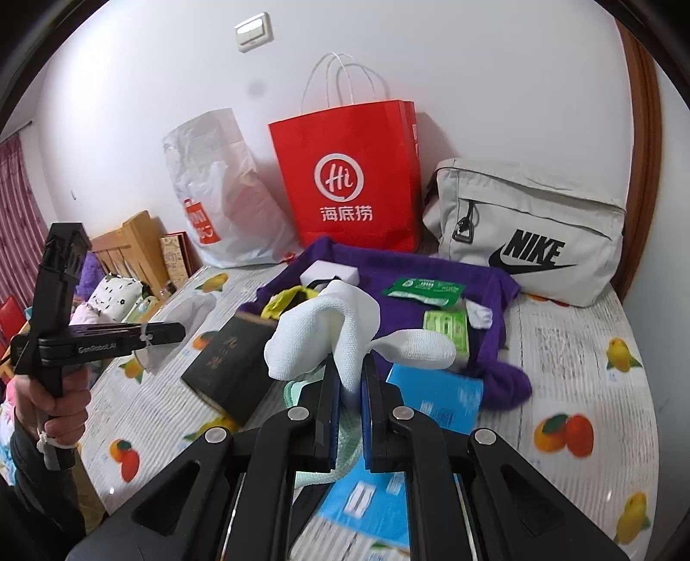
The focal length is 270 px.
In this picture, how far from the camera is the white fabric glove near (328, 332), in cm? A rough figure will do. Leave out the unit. 11
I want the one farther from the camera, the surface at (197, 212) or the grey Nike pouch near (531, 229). surface at (197, 212)
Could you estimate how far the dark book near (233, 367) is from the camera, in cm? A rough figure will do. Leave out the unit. 25
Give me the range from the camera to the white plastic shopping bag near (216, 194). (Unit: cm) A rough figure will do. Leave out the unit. 40
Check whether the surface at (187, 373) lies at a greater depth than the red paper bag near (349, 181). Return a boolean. false
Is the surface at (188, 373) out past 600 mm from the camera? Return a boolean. false
